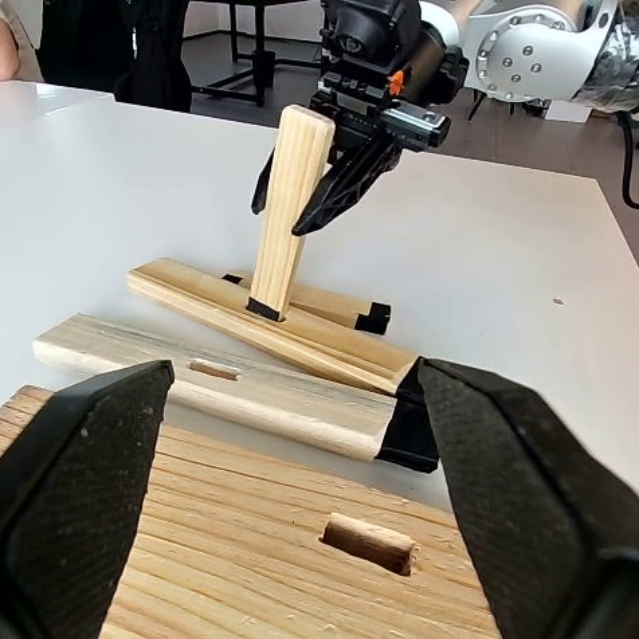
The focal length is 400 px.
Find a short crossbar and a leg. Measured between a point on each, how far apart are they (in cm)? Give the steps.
Short crossbar: at (285, 195), depth ≈ 22.9 cm
Leg: at (298, 341), depth ≈ 25.5 cm
Offset in the image plane ≈ 8.3 cm
Depth offset = 25.5 − 22.9 = 2.6 cm
Total distance = √(offset in the image plane² + depth offset²) = √(8.3² + 2.6²) = 8.7 cm
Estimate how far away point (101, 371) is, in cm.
23.3
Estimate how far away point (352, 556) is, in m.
0.158
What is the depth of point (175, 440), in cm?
19.0
